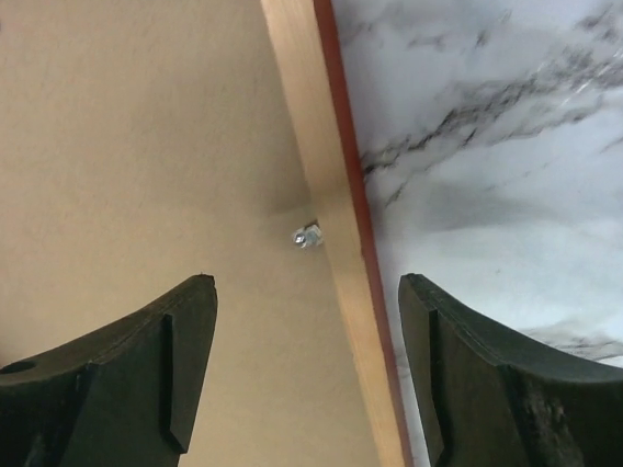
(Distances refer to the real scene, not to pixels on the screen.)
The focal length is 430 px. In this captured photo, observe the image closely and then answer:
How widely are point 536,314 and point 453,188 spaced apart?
0.223 ft

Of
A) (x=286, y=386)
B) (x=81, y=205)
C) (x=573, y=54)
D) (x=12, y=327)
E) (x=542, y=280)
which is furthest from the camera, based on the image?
(x=12, y=327)

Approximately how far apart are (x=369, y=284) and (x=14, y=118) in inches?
6.55

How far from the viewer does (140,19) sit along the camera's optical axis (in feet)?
0.475

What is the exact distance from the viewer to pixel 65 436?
63 millimetres

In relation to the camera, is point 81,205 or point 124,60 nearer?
point 124,60

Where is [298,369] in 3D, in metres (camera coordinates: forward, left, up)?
(0.226, 0.006, -0.071)

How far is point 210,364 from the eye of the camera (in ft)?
0.808

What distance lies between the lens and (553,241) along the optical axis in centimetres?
15.1

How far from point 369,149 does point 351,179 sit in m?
0.014

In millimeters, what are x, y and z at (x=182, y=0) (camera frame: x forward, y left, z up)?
(137, 41, 74)

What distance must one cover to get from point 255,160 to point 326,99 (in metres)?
0.046

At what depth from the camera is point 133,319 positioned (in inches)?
4.04

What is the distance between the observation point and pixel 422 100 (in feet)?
0.443

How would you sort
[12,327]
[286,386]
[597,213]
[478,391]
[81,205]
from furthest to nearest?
[12,327], [286,386], [81,205], [597,213], [478,391]

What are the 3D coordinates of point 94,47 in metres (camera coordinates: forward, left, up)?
(0.156, 0.079, 0.068)

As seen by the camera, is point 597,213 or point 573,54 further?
point 597,213

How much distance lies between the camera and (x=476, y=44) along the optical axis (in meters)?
0.121

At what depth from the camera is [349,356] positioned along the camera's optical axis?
0.688 feet

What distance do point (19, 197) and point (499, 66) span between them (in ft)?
0.725

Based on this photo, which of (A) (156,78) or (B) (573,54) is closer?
(B) (573,54)

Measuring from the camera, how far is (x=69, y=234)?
8.47 inches

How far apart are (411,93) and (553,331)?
0.116 metres
